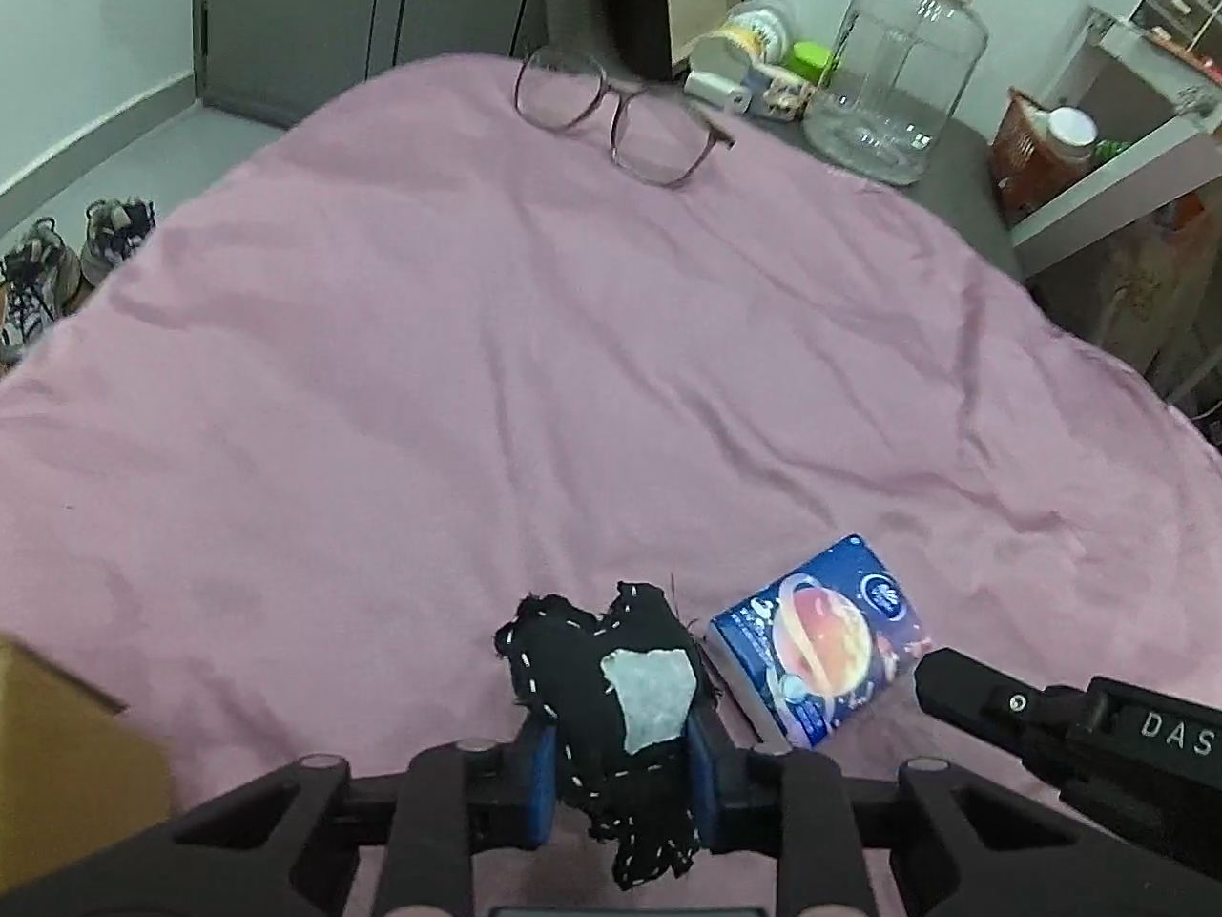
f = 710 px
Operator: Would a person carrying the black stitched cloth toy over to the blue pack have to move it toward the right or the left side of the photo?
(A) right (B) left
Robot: A
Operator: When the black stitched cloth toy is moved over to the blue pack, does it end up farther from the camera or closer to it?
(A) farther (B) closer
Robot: A
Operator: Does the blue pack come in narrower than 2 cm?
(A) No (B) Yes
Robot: A
